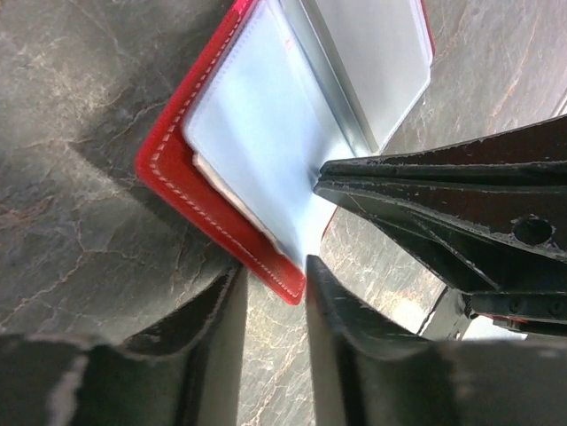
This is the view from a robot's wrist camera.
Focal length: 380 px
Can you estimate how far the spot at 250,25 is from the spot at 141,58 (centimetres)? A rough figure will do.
Best guess: 3 cm.
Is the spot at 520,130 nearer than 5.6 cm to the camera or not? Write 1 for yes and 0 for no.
0
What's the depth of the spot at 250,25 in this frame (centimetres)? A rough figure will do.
12 cm from the camera.
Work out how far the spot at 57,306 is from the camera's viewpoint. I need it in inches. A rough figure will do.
It's about 4 in away.
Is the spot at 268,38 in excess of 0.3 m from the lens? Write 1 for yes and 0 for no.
0
